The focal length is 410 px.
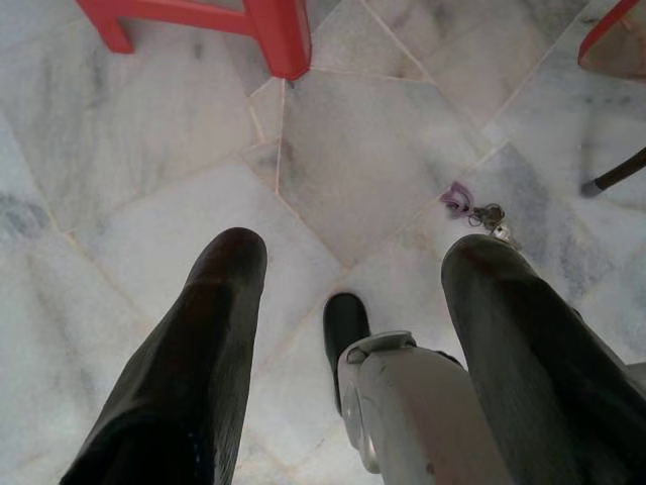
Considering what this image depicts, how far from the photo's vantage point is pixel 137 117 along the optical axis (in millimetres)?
675

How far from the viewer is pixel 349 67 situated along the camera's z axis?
672 mm

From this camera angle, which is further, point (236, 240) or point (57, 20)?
point (57, 20)

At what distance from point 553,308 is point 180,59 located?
0.736m

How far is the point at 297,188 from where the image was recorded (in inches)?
26.10

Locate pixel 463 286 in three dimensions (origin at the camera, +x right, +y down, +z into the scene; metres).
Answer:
(0.032, 0.010, 0.093)

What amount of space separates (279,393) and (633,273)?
1.971 ft

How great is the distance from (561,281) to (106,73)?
32.31 inches

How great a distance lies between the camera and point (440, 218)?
657 mm

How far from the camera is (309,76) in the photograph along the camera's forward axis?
26.46 inches

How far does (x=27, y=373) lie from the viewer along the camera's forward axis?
66.4 cm

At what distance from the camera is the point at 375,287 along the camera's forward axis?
25.68 inches

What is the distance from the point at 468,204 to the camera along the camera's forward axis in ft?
2.153

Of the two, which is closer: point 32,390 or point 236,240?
point 236,240

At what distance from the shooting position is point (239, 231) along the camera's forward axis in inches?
4.11

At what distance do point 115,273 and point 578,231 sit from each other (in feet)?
2.474

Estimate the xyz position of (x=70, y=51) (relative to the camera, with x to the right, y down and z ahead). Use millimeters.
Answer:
(-421, -317, 683)

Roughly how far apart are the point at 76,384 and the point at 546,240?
79.5 centimetres

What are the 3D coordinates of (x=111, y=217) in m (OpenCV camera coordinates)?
(-0.345, -0.038, 0.669)

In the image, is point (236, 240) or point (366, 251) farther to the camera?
point (366, 251)

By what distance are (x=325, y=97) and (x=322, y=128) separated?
5.2 centimetres
